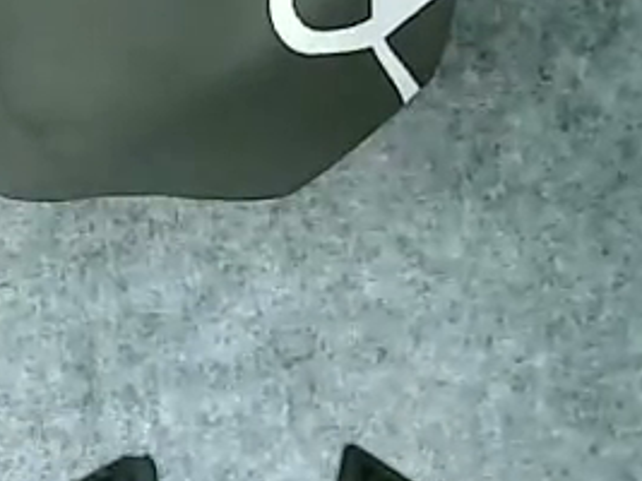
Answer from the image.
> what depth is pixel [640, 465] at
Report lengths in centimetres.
22.3 centimetres
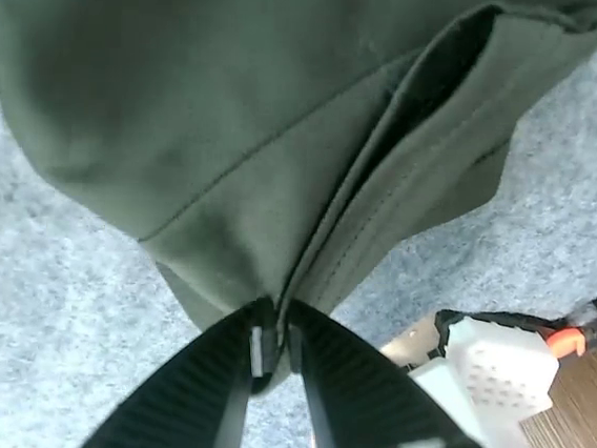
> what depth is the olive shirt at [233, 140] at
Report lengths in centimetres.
13.5 centimetres
